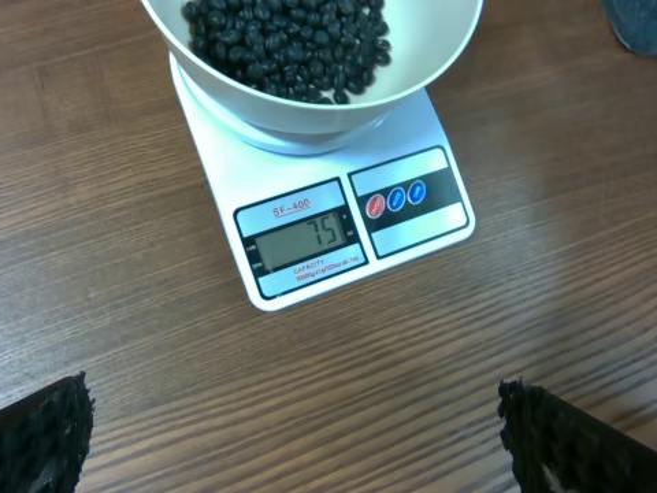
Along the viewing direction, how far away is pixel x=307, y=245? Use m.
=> 0.260 metres
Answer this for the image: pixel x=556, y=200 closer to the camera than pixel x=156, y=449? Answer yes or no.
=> no
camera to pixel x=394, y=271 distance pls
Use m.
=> 0.288 metres
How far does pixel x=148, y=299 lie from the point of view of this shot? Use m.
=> 0.254 metres
